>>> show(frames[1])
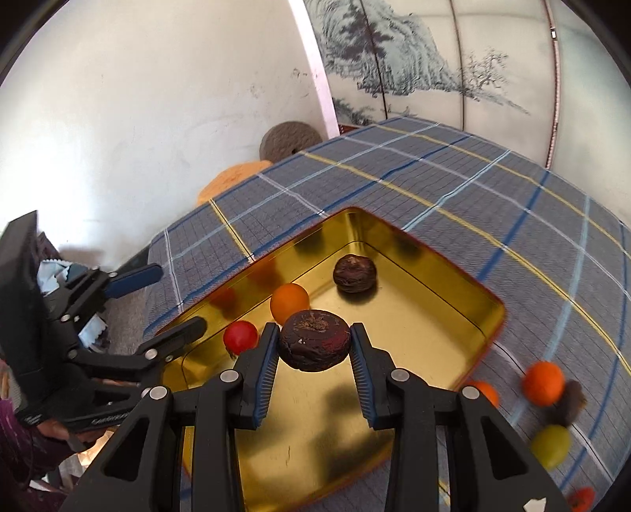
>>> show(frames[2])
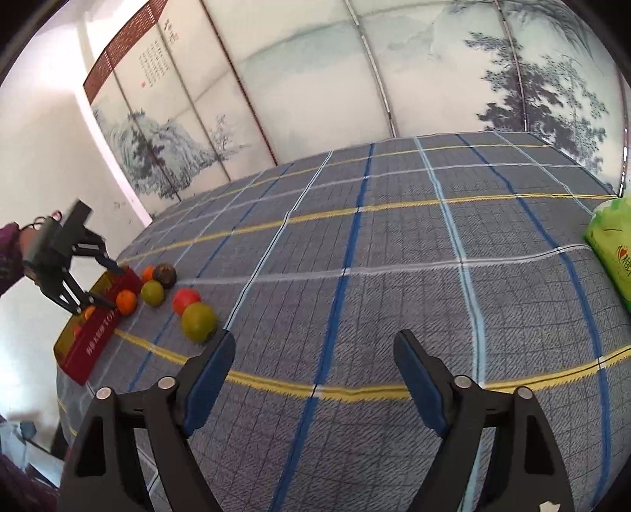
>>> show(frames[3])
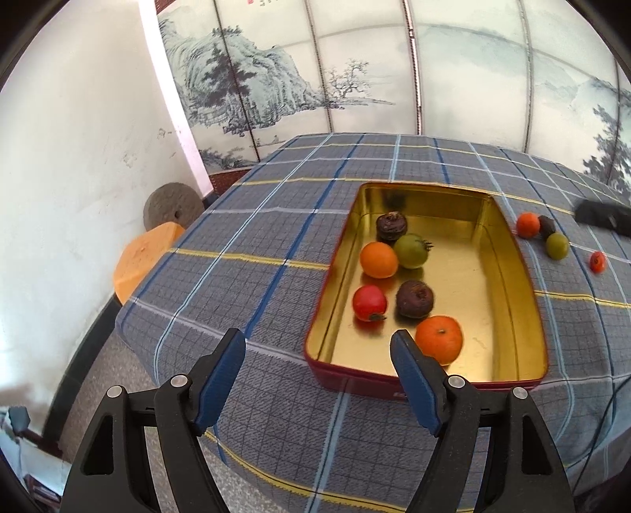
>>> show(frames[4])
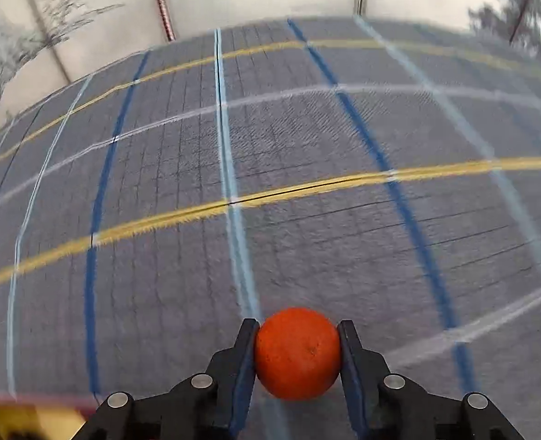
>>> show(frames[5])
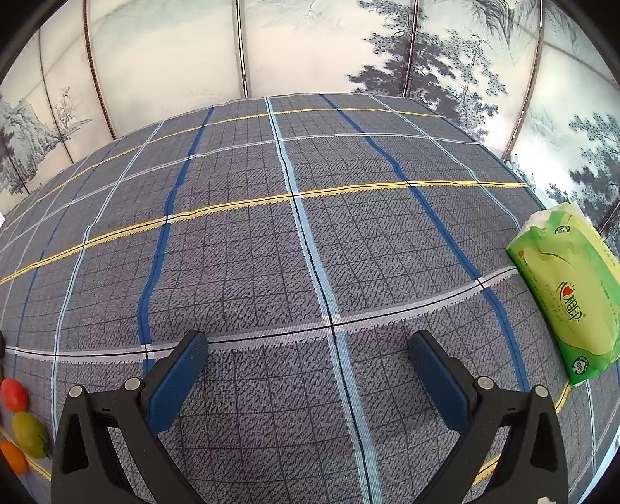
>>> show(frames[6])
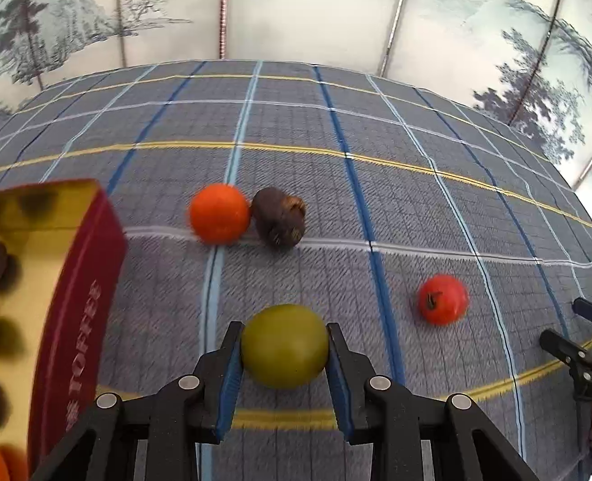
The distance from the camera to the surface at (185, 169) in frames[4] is 0.192 m.
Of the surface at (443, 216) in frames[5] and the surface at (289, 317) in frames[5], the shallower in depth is the surface at (289, 317) in frames[5].
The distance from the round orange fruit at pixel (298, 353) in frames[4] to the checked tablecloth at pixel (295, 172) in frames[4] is 0.121 m.
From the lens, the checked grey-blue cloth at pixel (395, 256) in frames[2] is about 0.209 m away.
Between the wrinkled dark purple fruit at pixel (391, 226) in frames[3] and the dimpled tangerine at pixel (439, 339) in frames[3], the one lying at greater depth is the wrinkled dark purple fruit.
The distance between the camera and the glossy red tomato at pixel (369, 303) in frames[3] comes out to 0.190 m.
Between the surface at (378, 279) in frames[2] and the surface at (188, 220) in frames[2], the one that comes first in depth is the surface at (378, 279) in frames[2].
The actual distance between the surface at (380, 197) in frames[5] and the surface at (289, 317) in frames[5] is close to 0.120 m.
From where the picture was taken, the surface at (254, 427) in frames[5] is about 0.087 m away.
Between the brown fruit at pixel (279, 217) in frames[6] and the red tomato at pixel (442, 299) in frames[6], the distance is 0.104 m.
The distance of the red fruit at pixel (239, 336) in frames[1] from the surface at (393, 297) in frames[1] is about 0.136 m.
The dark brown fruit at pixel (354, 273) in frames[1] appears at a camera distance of 0.208 m.
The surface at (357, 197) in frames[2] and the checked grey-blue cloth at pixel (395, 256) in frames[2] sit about 0.135 m from each other.
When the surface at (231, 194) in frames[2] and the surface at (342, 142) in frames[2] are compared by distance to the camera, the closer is the surface at (231, 194) in frames[2].
